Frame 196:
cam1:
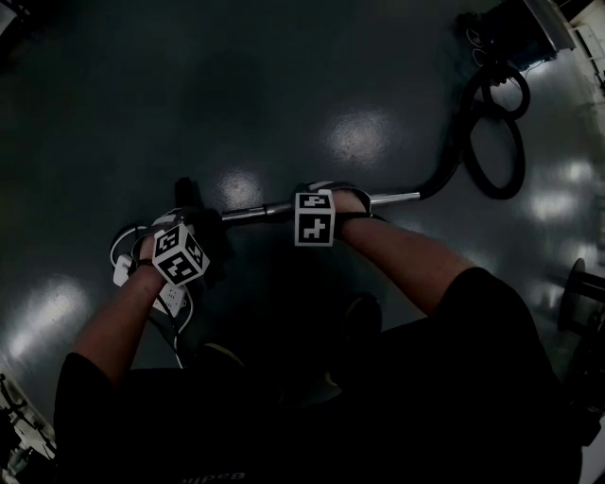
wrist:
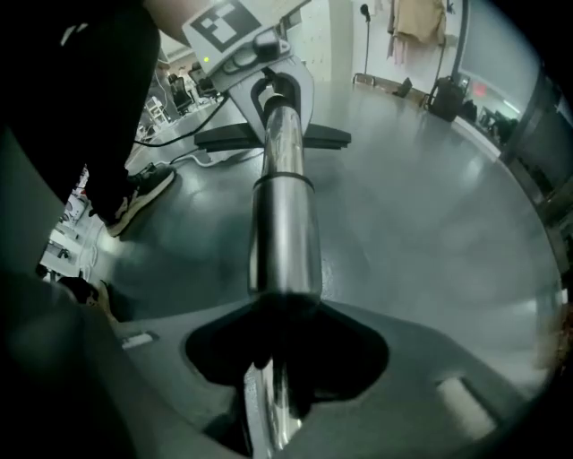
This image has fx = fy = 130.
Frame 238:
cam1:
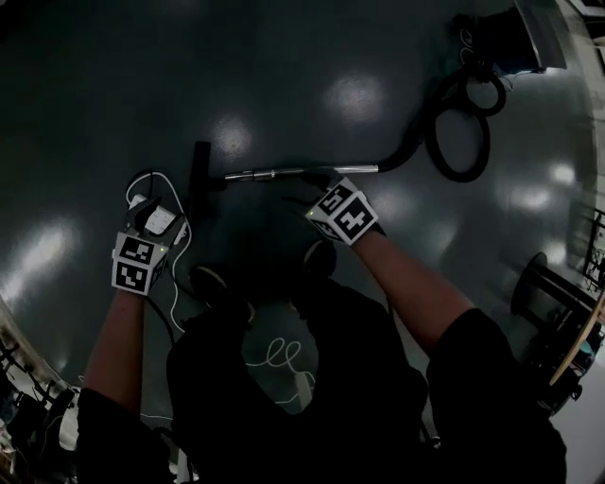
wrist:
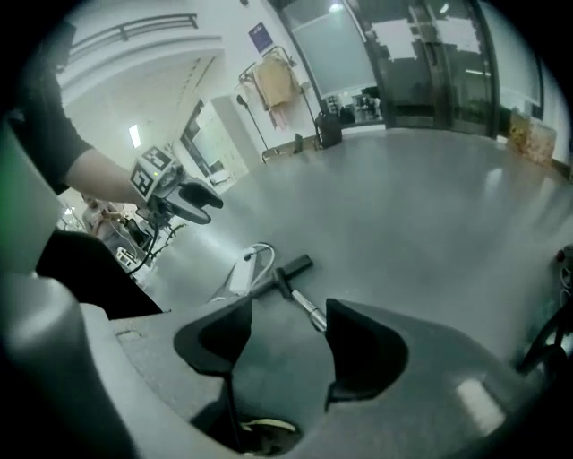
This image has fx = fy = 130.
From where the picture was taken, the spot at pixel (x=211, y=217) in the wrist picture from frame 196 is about 231 millimeters away.
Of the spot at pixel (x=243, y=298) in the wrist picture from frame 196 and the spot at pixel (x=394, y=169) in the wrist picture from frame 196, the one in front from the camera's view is the spot at pixel (x=243, y=298) in the wrist picture from frame 196.
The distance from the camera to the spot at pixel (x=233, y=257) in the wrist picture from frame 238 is 728 millimeters.
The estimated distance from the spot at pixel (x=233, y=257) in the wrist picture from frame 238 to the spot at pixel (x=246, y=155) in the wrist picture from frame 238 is 2502 millimeters.
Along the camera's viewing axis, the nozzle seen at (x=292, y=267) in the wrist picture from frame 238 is 516 millimeters out.
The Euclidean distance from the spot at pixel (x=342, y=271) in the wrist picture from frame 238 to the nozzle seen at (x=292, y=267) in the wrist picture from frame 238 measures 188 millimeters.
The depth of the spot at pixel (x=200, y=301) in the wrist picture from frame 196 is 163 millimeters.
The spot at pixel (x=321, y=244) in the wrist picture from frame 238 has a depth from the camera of 573 millimeters.
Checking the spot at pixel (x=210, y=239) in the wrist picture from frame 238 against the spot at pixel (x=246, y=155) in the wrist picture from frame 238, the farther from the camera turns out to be the spot at pixel (x=246, y=155) in the wrist picture from frame 238.
